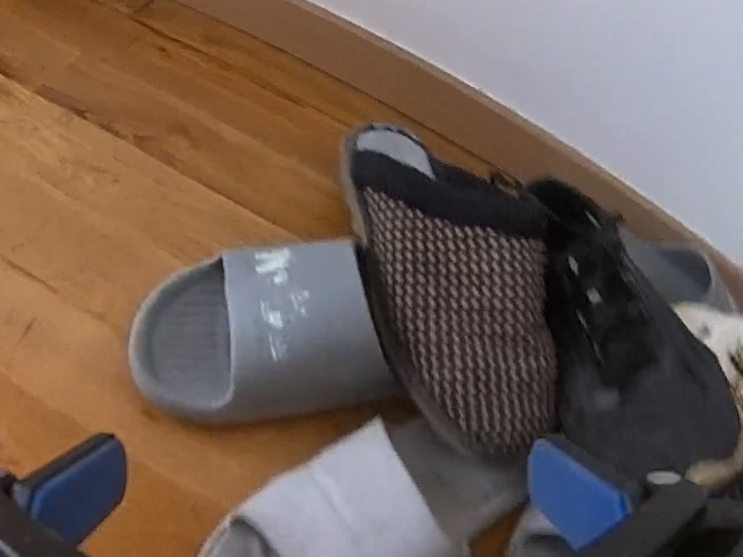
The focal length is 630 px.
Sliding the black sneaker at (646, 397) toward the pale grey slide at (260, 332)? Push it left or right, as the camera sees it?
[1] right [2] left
2
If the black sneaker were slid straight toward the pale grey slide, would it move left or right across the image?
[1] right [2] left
2
